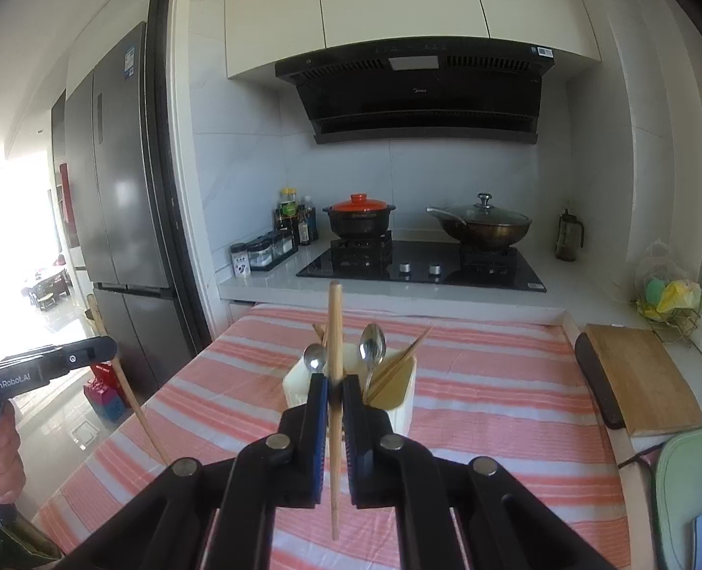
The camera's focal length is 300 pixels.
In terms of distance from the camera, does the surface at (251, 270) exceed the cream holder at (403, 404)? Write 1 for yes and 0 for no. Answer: 1
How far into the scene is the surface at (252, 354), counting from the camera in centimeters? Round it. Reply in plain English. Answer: Maybe 64 cm.
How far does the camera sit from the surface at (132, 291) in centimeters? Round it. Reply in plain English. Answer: Looks like 104 cm.
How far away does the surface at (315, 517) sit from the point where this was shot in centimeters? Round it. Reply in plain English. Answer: The camera is 29 cm from the surface at (315, 517).
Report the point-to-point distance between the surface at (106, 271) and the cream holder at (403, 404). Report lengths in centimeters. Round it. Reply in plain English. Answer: Approximately 142 cm.
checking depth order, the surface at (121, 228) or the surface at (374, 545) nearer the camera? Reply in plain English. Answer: It looks like the surface at (374, 545) is nearer.
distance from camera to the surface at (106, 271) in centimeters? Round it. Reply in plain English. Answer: Maybe 107 cm.
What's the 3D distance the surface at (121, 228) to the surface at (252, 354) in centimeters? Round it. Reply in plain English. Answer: Roughly 82 cm.
